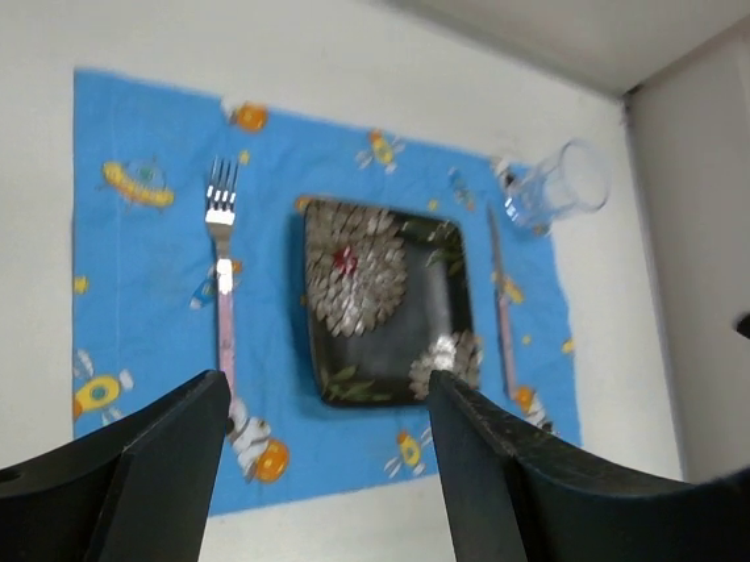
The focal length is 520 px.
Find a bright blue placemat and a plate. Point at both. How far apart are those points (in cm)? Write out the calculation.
Bright blue placemat: at (148, 138), depth ≈ 42.5 cm
Plate: at (390, 321), depth ≈ 50.6 cm
Difference in the image plane ≈ 25.7 cm
Depth difference = 50.6 - 42.5 = 8.1 cm
Total distance = √(difference in the image plane² + depth difference²) = √(25.7² + 8.1²) = 26.9 cm
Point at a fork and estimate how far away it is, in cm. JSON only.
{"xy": [220, 196], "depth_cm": 44.7}
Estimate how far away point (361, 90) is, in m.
0.55
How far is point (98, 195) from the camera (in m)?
0.40
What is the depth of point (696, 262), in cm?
77.8
